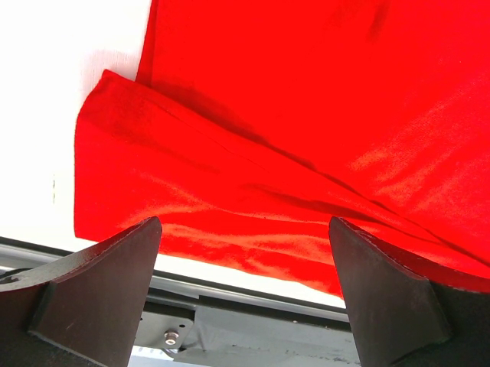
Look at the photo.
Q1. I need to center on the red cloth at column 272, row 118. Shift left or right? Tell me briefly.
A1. Hmm, right.

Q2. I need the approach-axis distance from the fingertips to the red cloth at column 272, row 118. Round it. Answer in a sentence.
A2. The red cloth at column 272, row 118 is 4 centimetres ahead.

